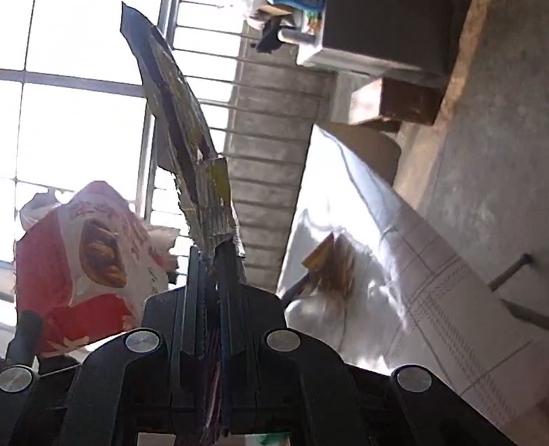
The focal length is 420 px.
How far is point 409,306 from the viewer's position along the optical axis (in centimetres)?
32.6

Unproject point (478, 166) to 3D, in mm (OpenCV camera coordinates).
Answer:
(508, -122, 938)

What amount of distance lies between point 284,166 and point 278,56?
0.701m

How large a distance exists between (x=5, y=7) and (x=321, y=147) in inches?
112.48

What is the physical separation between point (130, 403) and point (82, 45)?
2900mm

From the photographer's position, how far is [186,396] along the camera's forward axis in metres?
0.078

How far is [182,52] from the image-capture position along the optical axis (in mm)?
2301

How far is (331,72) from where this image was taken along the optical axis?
2360 mm

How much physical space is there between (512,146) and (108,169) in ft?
8.304

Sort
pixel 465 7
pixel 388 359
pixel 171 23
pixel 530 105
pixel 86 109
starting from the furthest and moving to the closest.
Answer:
pixel 86 109 → pixel 171 23 → pixel 465 7 → pixel 530 105 → pixel 388 359

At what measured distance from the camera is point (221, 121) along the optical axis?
250.6 centimetres

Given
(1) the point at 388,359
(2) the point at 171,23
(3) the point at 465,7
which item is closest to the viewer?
(1) the point at 388,359

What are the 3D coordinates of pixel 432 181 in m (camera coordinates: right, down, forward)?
(0.466, -0.108, 1.160)

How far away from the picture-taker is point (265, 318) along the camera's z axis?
0.099m

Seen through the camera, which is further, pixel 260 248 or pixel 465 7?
pixel 260 248

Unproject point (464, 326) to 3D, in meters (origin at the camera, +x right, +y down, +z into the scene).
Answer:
(0.133, 0.075, 0.264)

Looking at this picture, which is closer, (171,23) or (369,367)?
(369,367)

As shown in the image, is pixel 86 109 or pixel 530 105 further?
pixel 86 109

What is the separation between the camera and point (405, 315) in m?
0.331

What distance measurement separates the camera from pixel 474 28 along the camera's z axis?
94.2 cm

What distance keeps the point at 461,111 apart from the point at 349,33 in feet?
1.221

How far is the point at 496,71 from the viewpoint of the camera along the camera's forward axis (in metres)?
0.857
